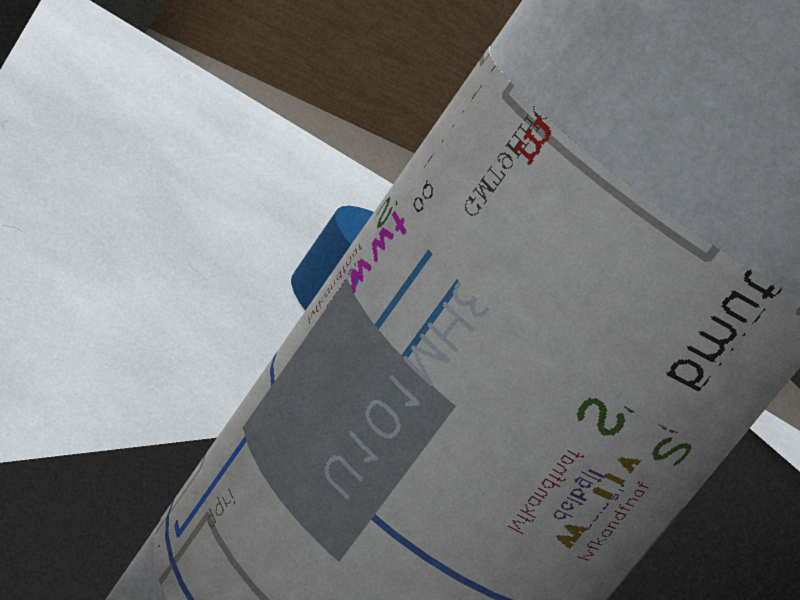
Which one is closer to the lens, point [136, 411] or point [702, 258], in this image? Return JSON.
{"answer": "point [702, 258]"}

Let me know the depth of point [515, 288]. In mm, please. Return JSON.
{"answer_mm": 159}

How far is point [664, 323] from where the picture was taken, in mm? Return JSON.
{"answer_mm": 157}

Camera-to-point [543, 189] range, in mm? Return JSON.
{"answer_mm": 158}

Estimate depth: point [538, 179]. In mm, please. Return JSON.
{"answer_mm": 158}

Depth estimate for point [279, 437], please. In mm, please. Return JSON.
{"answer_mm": 175}

